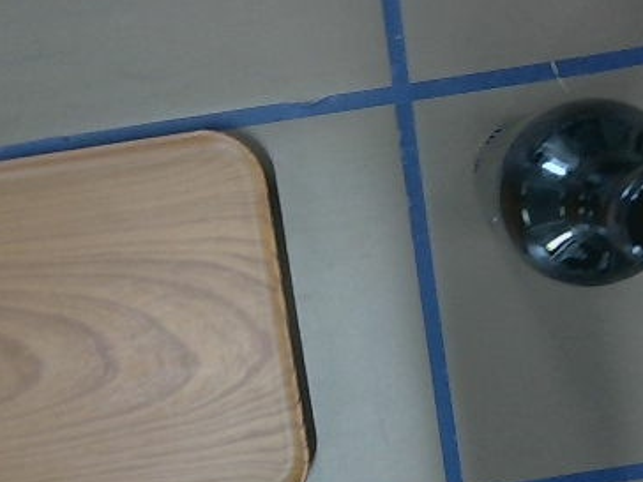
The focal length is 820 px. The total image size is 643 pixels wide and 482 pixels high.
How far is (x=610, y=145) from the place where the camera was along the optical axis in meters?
0.291

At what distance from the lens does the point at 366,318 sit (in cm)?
47.7

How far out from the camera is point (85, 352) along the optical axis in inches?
19.39

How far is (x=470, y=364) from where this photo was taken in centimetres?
47.5

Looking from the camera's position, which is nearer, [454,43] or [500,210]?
[500,210]

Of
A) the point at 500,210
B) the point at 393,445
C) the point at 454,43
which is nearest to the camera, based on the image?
the point at 500,210

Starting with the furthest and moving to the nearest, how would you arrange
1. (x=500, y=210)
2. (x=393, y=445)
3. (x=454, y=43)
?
(x=393, y=445) → (x=454, y=43) → (x=500, y=210)

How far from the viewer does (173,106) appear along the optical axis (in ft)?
1.550

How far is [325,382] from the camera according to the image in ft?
1.586

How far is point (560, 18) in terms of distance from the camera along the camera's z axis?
1.465ft

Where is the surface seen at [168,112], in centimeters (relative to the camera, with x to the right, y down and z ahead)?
(-8.5, -7.3, 47.3)

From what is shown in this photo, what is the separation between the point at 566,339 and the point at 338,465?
154 mm

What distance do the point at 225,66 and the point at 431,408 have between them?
0.756 feet

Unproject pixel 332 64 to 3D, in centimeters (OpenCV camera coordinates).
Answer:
(0.7, -9.9, 46.1)

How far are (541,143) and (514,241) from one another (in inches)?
1.58

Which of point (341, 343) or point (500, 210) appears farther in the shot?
point (341, 343)

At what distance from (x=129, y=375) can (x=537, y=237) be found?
281mm

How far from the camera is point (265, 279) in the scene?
0.477 m

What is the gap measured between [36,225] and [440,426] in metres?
0.262

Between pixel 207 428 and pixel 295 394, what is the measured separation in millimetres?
58

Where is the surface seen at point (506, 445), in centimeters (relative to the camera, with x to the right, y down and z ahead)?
(11.0, 12.2, 47.9)

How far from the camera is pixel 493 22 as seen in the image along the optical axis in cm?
45.0
